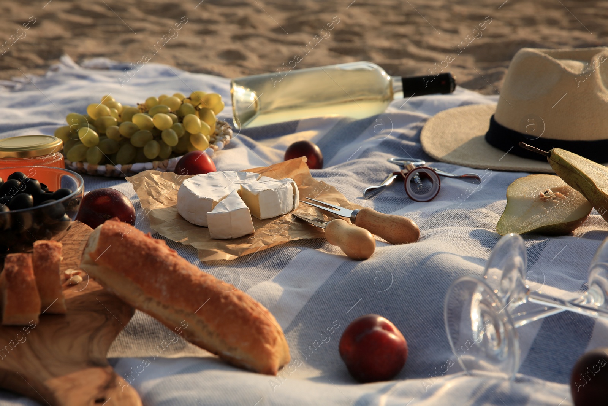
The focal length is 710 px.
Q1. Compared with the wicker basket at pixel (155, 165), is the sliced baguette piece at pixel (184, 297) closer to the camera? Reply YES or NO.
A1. YES

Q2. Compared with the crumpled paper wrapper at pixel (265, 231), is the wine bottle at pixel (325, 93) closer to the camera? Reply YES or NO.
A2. NO

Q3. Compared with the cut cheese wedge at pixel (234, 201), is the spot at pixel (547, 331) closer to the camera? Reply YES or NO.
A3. YES

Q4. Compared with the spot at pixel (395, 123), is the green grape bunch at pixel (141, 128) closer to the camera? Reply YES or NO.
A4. YES

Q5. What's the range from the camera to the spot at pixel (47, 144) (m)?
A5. 0.697 metres

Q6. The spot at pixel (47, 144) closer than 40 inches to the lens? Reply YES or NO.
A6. YES

